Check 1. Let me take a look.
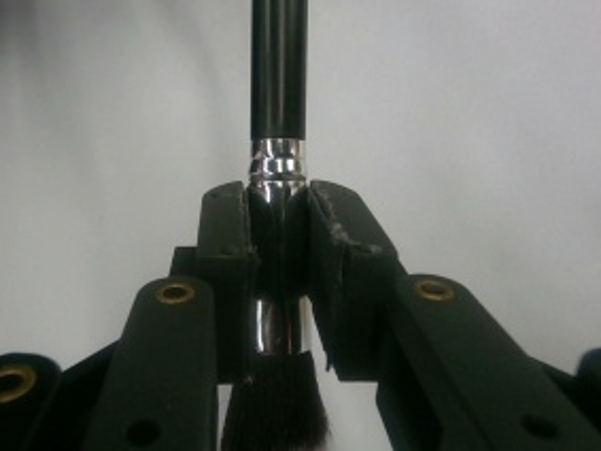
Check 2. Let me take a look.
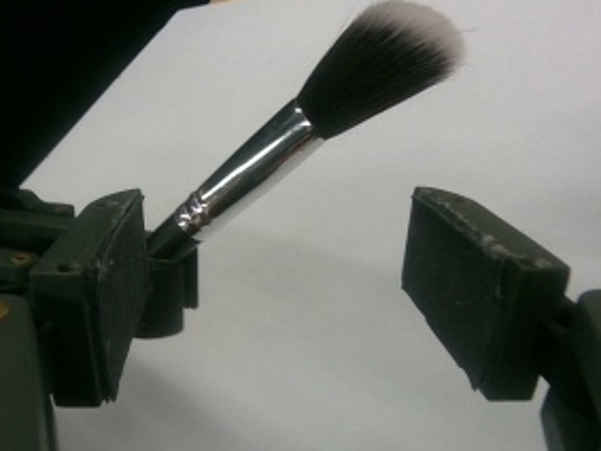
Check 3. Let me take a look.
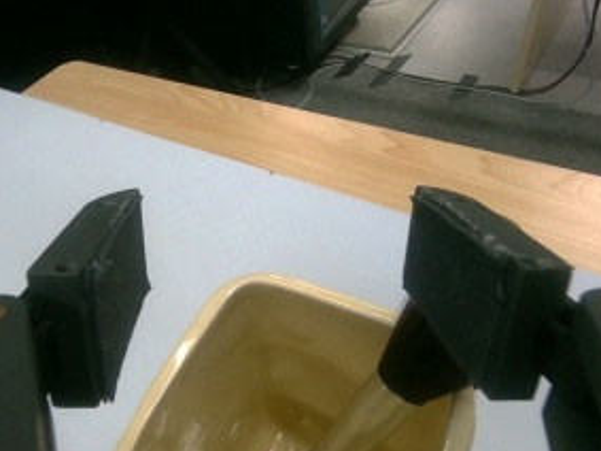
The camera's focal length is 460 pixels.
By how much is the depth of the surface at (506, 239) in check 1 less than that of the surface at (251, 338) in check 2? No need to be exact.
52 millimetres
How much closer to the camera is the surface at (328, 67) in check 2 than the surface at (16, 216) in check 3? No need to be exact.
248 millimetres
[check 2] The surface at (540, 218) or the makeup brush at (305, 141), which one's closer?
the makeup brush at (305, 141)
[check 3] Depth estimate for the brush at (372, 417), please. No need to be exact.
134 millimetres
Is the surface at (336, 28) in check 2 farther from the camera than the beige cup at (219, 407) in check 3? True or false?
true
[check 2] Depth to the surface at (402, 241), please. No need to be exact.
242 millimetres
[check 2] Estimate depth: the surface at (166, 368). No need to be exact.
247 millimetres
